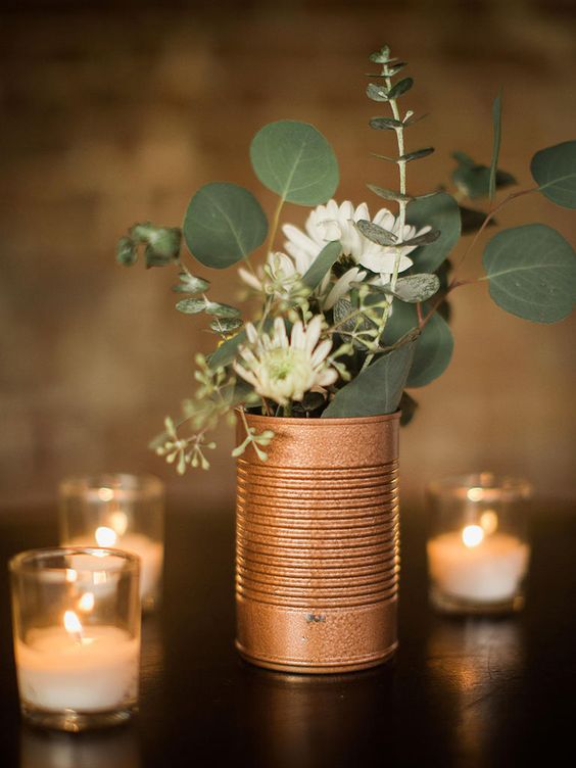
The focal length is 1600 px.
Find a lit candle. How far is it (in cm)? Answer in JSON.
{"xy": [78, 665], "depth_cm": 62.4}
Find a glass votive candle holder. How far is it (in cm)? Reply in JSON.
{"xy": [77, 635], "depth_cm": 63.1}
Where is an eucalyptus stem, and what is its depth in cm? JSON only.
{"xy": [401, 207], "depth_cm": 69.0}
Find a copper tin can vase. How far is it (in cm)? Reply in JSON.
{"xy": [318, 543], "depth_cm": 69.6}
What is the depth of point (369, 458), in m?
0.70
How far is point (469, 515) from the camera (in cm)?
82.2
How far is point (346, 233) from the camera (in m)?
0.71
